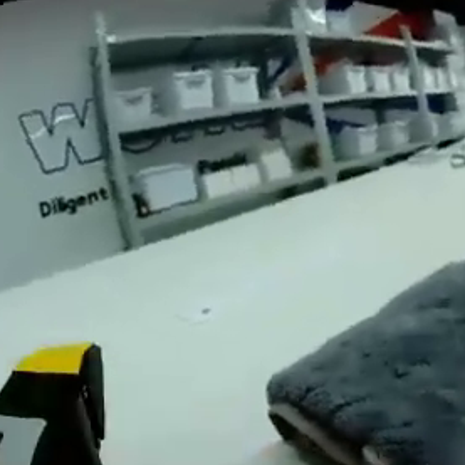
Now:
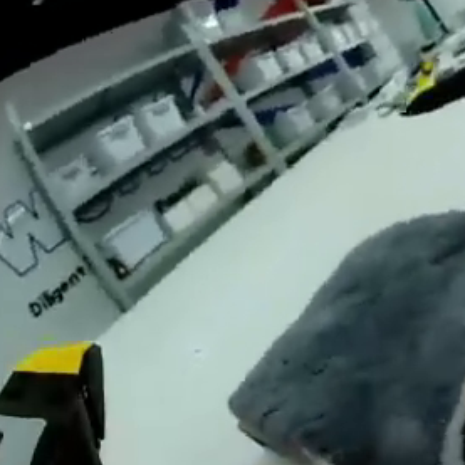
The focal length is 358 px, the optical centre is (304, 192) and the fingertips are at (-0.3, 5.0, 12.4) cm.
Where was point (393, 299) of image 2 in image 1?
out of view
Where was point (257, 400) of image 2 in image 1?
[327, 387]
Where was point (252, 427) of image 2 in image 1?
[301, 414]
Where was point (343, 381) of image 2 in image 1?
[429, 394]
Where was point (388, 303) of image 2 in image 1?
out of view
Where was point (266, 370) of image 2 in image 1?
[337, 357]
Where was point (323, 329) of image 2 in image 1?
[407, 334]
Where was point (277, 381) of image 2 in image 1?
[354, 373]
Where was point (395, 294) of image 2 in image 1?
out of view
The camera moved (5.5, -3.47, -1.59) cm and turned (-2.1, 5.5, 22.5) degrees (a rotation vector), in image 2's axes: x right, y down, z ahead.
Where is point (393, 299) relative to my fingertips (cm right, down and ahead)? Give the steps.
Same point in image 1: out of view, so can't triangulate
Estimated depth: about 19.5 cm
Right of the camera: about 5.1 cm
Down from the camera: about 6.2 cm
From the fingertips = (right, down, depth) - fingertips = (5.1, 6.2, 19.5) - (-0.3, 5.0, 12.4) = (5.4, 1.2, 7.1) cm
Between the fingers? no
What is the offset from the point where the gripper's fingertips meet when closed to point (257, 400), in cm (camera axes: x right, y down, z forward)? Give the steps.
Same point in image 1: (327, 387)
Lens distortion: too large to triangulate
Estimated depth: about 16.0 cm
Right of the camera: about -2.4 cm
Down from the camera: about 10.7 cm
From the fingertips = (right, down, depth) - fingertips = (-2.4, 10.7, 16.0) - (-0.3, 5.0, 12.4) = (-2.1, 5.7, 3.6) cm
Between the fingers? no
